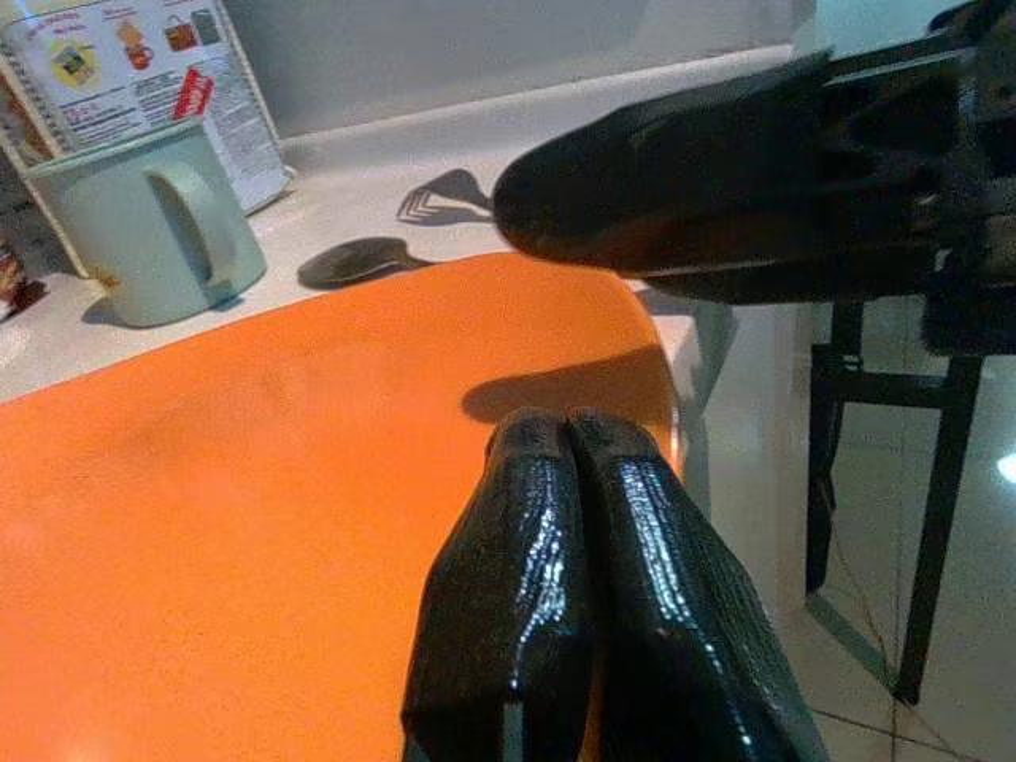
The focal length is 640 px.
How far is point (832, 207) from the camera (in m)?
0.10
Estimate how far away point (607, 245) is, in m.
0.12
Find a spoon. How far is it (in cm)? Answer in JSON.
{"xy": [357, 261], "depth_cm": 30.6}
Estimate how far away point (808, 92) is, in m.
0.09
